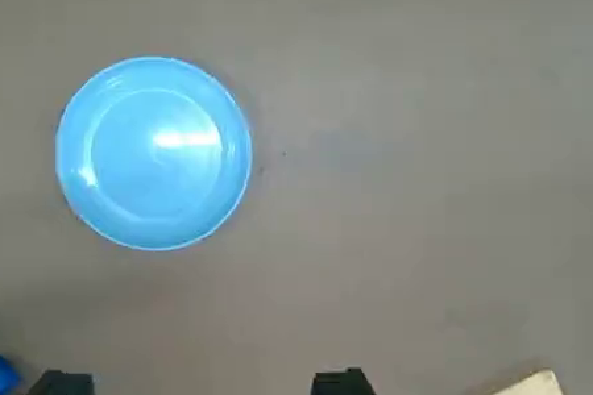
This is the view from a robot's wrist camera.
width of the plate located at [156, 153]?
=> 200 millimeters
